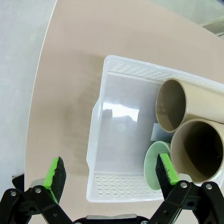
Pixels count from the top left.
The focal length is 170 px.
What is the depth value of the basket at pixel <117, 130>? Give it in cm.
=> 30.0 centimetres
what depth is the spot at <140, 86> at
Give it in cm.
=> 29.6 centimetres
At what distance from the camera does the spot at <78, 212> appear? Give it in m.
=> 0.311 metres
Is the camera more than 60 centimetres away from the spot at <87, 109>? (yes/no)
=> no
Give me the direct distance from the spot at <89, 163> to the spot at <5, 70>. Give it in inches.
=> 41.1 inches
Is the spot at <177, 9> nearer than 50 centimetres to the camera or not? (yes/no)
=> no
